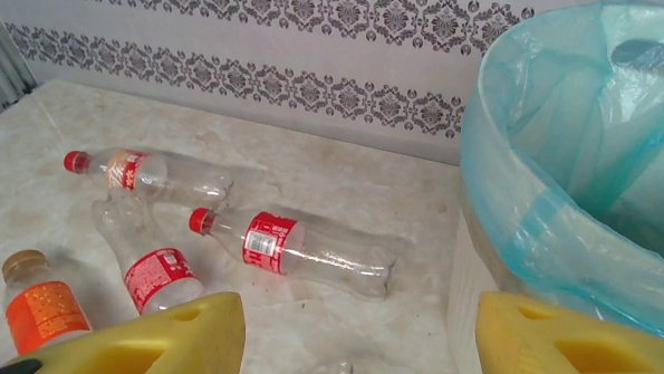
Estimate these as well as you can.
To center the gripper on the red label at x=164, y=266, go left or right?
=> Left.
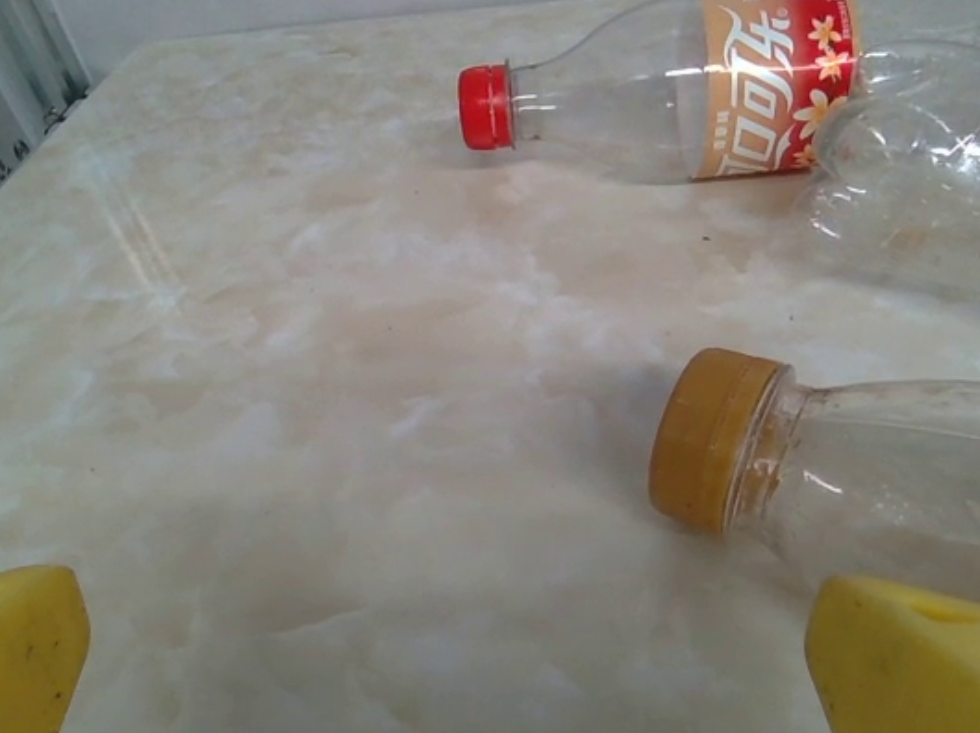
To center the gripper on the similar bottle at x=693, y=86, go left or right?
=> Right.
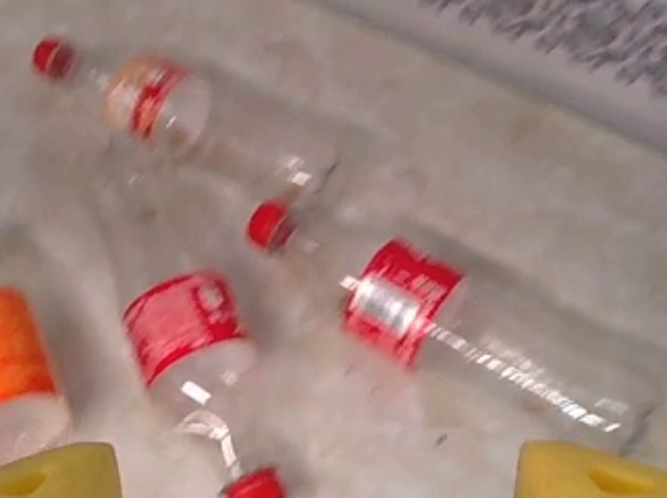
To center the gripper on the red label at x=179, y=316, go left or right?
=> Left.
